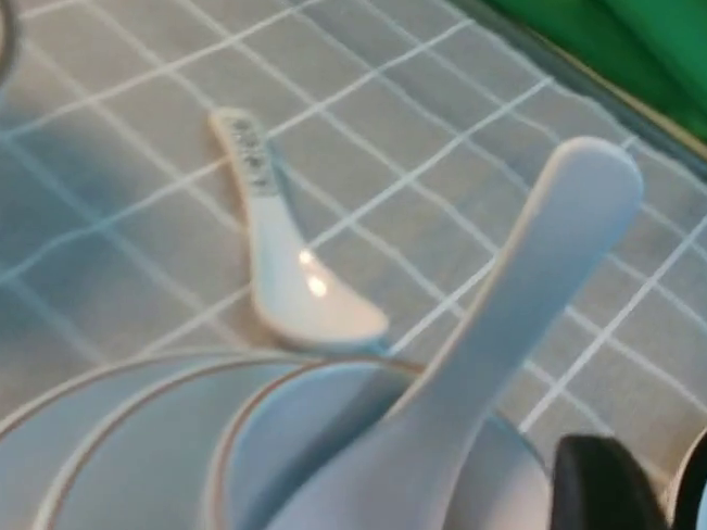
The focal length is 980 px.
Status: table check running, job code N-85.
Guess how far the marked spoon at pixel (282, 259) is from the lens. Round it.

32 centimeters

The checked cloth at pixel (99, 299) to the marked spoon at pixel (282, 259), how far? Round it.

6 centimeters

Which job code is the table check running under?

The table check is running under job code N-85.

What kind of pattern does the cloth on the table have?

A grid of white lines

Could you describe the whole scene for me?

A grey cloth with white lines covers a table, and a small white spoon with dark markings on its handle lies on it. In front is a set of nested pale dishes with brownish rims, with a bigger pale spoon resting in them. Something bright green shows beyond the table's edge at the top right.

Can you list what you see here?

I can see two pale spoons, some nested pale dishes with brownish rims, a grey checked cloth, something green in a corner and a dark object at the bottom edge.

